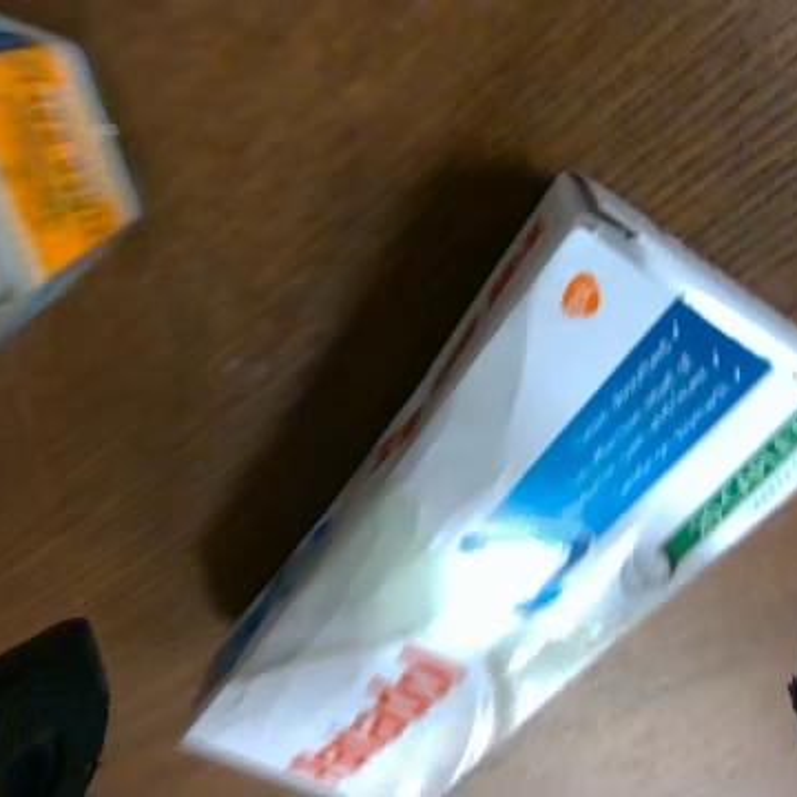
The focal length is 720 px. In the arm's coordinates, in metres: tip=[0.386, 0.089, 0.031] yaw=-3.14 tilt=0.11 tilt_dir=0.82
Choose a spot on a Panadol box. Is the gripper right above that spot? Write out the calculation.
Panadol box: at (625, 412)
Spot straight below the gripper: (458, 589)
Error right in the picture ≈ 0.020 m
Error up in the picture ≈ 0.031 m
Picture right, in the arm's axes = (cos(yaw), sin(yaw)) = (cos(-3.14), sin(-3.14)) = (-1.000, -0.002)
Picture up, in the arm's axes = (-sin(yaw), cos(yaw)) = (0.002, -1.000)
Move = error right * picture right + error up * picture up = 0.020 * (-1.000, -0.002) + 0.031 * (0.002, -1.000) = (-0.020, -0.031) m
Goal = tip + move = (0.386, 0.089) + (-0.020, -0.031) = (0.366, 0.058) m
Length of the move = sqrt((-0.020)^2 + (-0.031)^2) = 0.037 m
Lined up (within 0.02 m)? 0.037 >= 0.02, so no
